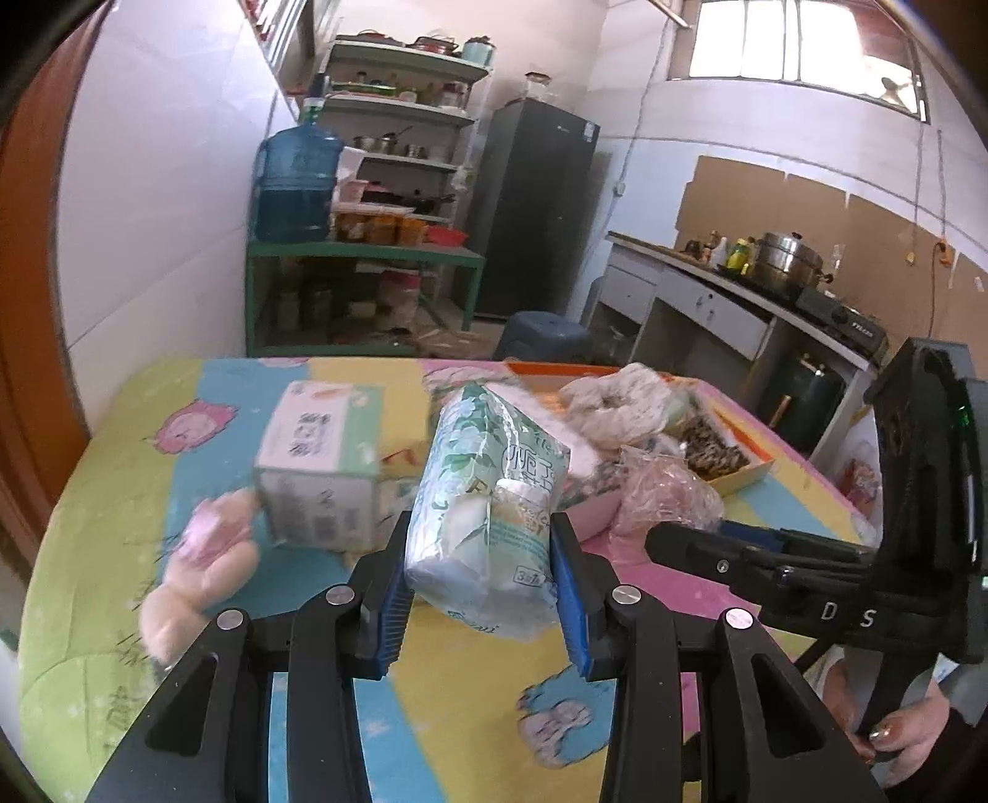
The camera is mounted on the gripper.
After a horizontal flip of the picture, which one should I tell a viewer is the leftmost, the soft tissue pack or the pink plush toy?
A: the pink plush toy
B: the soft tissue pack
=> B: the soft tissue pack
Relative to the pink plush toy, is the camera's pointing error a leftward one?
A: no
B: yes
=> A: no
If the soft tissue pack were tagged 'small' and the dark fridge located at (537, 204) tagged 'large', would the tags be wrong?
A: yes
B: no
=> B: no
